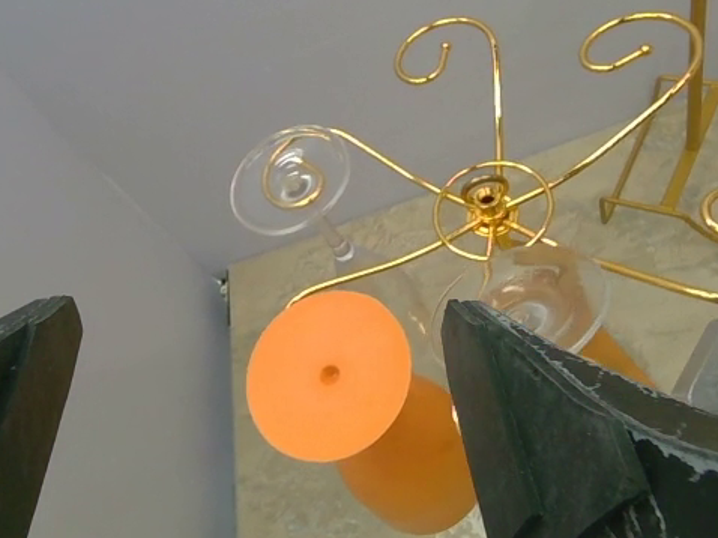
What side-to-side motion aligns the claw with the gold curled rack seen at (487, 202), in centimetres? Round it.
right: 10 centimetres
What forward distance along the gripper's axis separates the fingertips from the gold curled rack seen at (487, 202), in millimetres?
127 millimetres
